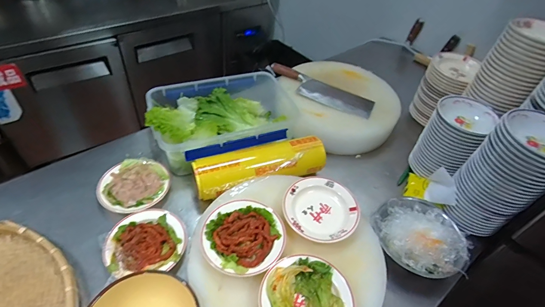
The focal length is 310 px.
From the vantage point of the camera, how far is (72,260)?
0.622 m

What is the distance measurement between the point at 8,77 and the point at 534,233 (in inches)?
65.92

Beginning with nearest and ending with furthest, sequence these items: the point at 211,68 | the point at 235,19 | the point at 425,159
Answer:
the point at 425,159 → the point at 235,19 → the point at 211,68

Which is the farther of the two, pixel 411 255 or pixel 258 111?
pixel 258 111

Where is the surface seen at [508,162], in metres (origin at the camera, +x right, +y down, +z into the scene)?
(0.461, 0.018, 0.610)

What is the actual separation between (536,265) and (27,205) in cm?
112.0

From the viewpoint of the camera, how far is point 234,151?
744 mm

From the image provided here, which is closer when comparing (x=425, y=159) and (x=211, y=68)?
(x=425, y=159)

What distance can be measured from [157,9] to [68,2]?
1.281ft

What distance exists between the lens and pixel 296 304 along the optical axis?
0.528m

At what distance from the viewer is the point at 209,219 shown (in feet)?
1.984

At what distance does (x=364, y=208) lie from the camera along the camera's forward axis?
2.673ft

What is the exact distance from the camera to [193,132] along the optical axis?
30.62 inches

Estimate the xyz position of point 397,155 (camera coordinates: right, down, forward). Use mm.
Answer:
(390, 7, 975)

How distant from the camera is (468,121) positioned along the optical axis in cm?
78.8

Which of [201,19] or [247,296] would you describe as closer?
[247,296]

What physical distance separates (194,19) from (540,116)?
1607 millimetres

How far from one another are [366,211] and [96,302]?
618 millimetres

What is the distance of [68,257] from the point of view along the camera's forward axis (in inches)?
24.57

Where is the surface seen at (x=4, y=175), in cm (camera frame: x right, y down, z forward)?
(-126.7, 10.4, 147.2)

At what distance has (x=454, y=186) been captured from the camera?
0.723m

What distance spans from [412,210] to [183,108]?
63.7 centimetres

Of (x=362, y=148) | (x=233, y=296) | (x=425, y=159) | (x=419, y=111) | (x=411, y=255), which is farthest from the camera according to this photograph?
(x=419, y=111)
